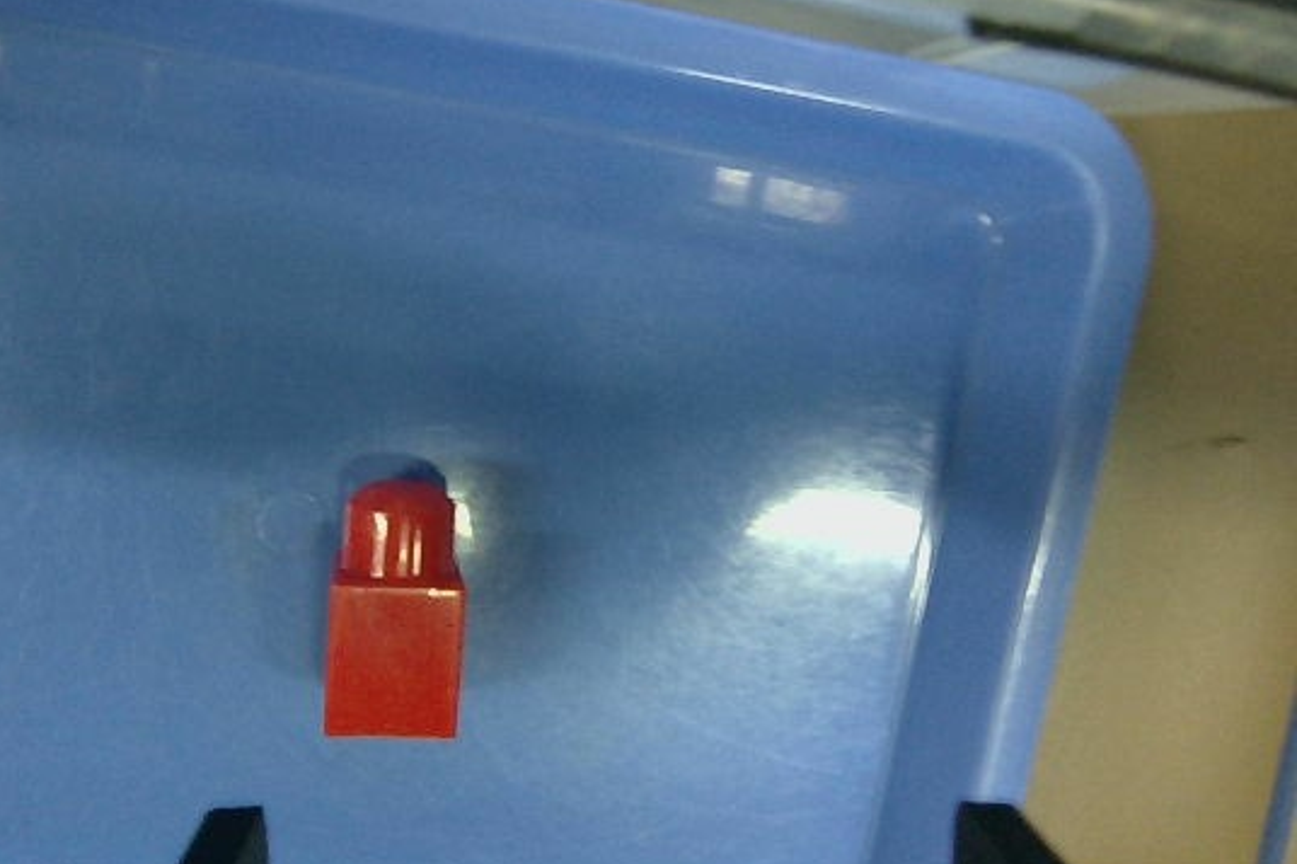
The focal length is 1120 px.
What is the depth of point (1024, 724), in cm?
28.8
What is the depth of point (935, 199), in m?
0.29
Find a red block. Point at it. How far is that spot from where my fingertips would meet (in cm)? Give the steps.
Where the fingertips would meet: at (615, 820), depth ≈ 16.0 cm
Red block: at (395, 594), depth ≈ 25.3 cm
Ahead = object depth - fingertip depth = 25.3 - 16.0 = 9.3 cm
Right of the fingertips ≈ -4.3 cm
Down from the fingertips ≈ -1.7 cm
Straight-line distance = sqrt(ahead^2 + right^2 + down^2) = sqrt(9.3^2 + (-4.3)^2 + (-1.7)^2) = 10.4 cm
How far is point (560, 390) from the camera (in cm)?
28.5
